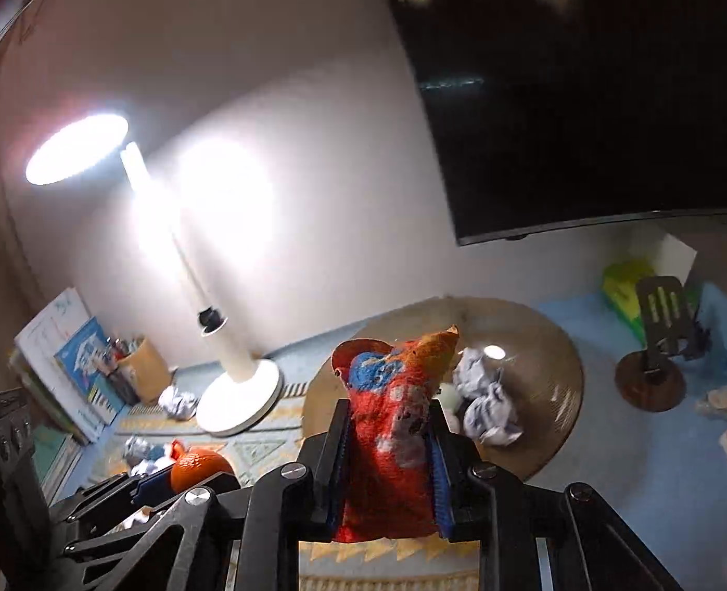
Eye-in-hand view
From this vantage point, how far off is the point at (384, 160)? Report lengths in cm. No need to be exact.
38
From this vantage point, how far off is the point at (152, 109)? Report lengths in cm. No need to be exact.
36
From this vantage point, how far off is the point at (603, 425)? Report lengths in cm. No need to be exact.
23
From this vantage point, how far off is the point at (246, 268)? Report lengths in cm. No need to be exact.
47
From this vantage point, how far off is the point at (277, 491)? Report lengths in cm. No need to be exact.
7
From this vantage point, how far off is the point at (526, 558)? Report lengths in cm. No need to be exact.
4
